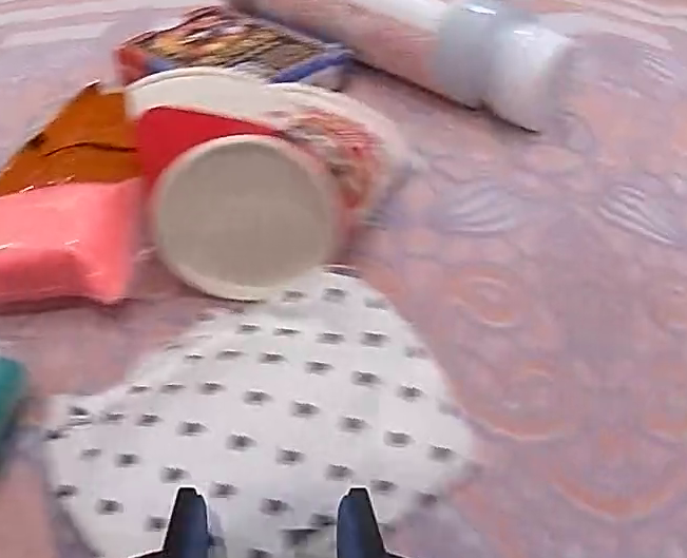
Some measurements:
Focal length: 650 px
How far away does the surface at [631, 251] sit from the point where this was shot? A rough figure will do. 195 mm
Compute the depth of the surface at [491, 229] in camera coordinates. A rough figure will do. 203 mm
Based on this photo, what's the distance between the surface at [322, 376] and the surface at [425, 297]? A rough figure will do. 46 mm
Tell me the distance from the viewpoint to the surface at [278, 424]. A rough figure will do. 143 mm
